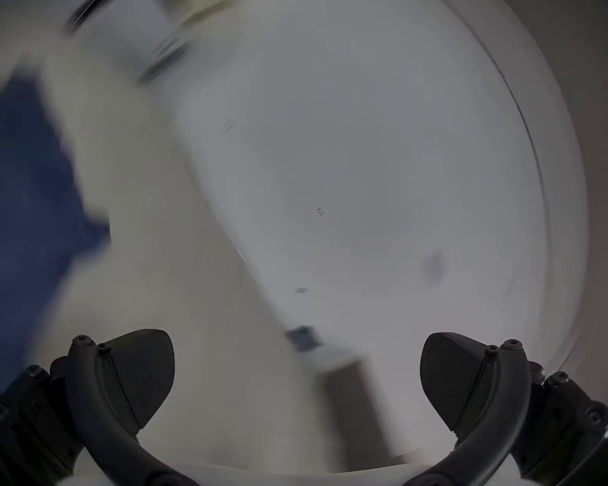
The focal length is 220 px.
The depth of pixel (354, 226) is 117.6 cm.
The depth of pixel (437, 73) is 102.7 cm.
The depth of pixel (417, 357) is 144.5 cm.
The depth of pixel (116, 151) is 37.0 cm.
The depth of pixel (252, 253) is 114.0 cm.
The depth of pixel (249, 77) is 95.8 cm.
